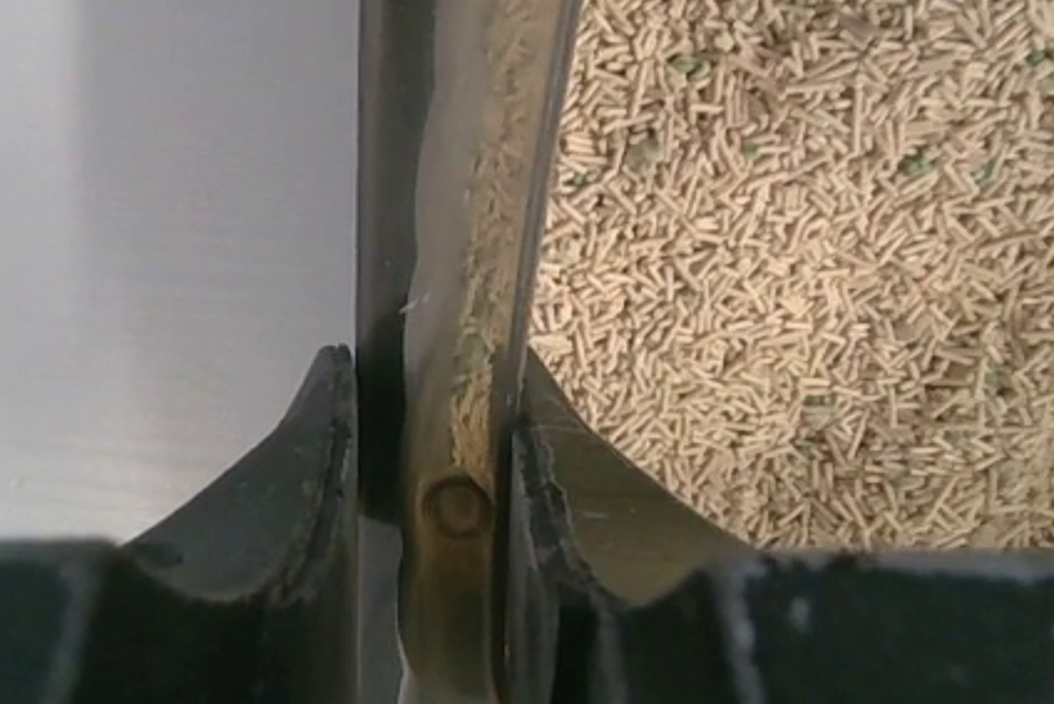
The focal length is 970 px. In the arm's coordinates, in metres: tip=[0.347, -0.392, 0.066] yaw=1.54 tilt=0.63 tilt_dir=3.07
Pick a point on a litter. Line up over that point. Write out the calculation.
Litter: at (896, 150)
Spot straight below the gripper: (440, 371)
Offset right in the picture: about 0.083 m
Offset up in the picture: about 0.030 m
Picture right, in the arm's axes = (cos(yaw), sin(yaw)) = (cos(1.54), sin(1.54)) = (0.031, 1.000)
Picture up, in the arm's axes = (-sin(yaw), cos(yaw)) = (-1.000, 0.031)
Move = offset right * picture right + offset up * picture up = 0.083 * (0.031, 1.000) + 0.030 * (-1.000, 0.031) = (-0.027, 0.084) m
Goal = tip + move = (0.347, -0.392) + (-0.027, 0.084) = (0.320, -0.308) m
Distance to move = sqrt((-0.027)^2 + 0.084^2) = 0.088 m
Already lined up (within 0.02 m)? 0.088 >= 0.02, so no
